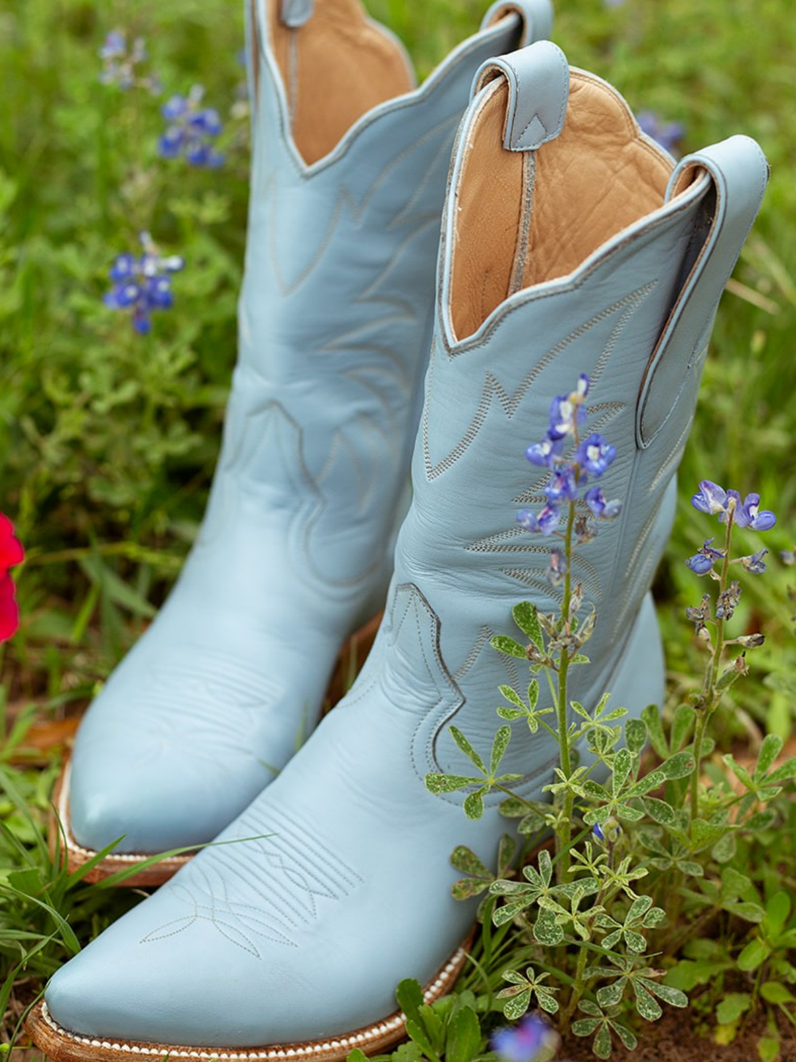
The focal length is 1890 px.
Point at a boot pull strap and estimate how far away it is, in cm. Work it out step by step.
Pixel: (704, 276)
Endpoints: (649, 444), (744, 136)
Apparent size = sqrt((744 - 649)^2 + (444 - 136)^2) = 322 px
True size: about 10.7 cm
Depth = focal length * true size / apparent size = 1890 * 10.7 / 322 = 62.8 cm
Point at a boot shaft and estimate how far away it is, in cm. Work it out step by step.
Pixel: (528, 340)
Endpoints: (459, 764), (607, 85)
Apparent size = sqrt((607 - 459)^2 + (764 - 85)^2) = 695 px
True size: about 24.4 cm
Depth = focal length * true size / apparent size = 1890 * 24.4 / 695 = 66.4 cm
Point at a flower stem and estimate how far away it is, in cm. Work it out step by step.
Pixel: (562, 713)
Endpoints: (562, 881), (576, 474)
Apparent size = sqrt((576 - 562)^2 + (881 - 474)^2) = 407 px
True size: about 14.2 cm
Depth = focal length * true size / apparent size = 1890 * 14.2 / 407 = 65.9 cm
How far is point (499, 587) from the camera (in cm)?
67.4
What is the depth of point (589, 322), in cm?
62.8
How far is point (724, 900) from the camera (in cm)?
71.5
